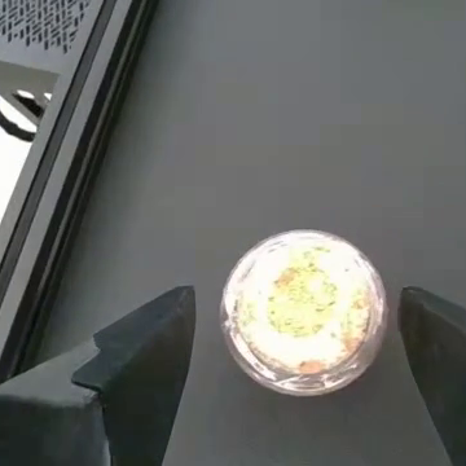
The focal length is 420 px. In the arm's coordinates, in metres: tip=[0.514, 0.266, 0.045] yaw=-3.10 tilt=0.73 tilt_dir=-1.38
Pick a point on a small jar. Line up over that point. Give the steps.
Small jar: pixel (304, 299)
Spot straight below the gripper: (299, 310)
Gap right in the picture: about 0.002 m
Gap up in the picture: about 0.000 m
Picture right, in the arm's axes = (cos(yaw), sin(yaw)) = (cos(-3.10), sin(-3.10)) = (-0.999, -0.042)
Picture up, in the arm's axes = (-sin(yaw), cos(yaw)) = (0.042, -0.999)
Move = gap right * picture right + gap up * picture up = 0.002 * (-0.999, -0.042) + 0.000 * (0.042, -0.999) = (-0.002, 0.000) m
New position = tip + move = (0.514, 0.266) + (-0.002, 0.000) = (0.512, 0.266) m
Distance to move = sqrt((-0.002)^2 + 0.000^2) = 0.002 m
Already lined up (within 0.02 m)? 0.002 < 0.02, so yes
